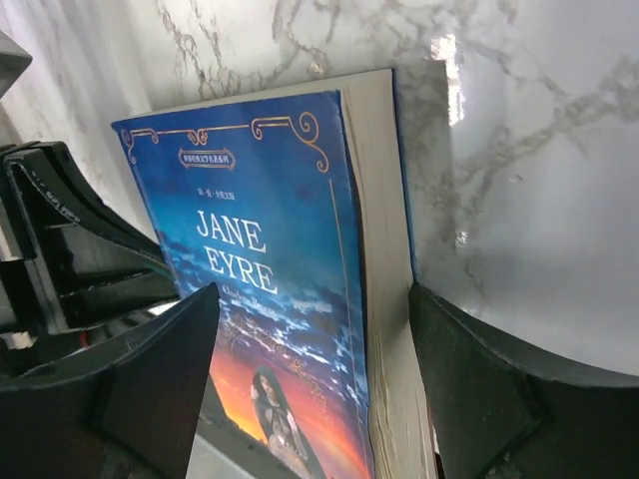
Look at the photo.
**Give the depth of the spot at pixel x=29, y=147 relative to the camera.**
Approx. 21.1cm.

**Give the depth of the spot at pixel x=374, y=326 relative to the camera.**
Approx. 12.9cm.

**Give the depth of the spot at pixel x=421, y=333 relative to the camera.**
Approx. 12.8cm.

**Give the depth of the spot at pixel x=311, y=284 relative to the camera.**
Approx. 13.7cm.

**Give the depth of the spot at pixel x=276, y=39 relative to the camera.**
Approx. 14.1cm.

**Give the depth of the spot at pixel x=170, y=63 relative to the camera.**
Approx. 18.4cm.

